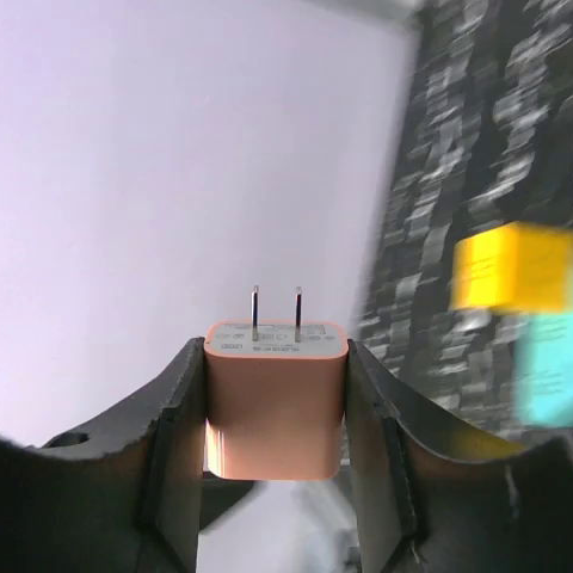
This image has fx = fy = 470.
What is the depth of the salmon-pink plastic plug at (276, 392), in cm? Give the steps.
Actual size ≈ 4.8 cm
Endpoints: (276, 321), (276, 479)
Apparent size = 479 - 321 = 158 px
Distance from the camera = focal length × actual size / apparent size = 470 × 4.8 / 158 = 14.3 cm
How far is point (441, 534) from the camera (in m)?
0.063
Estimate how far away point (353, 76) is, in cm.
69.1
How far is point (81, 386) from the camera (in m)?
0.675
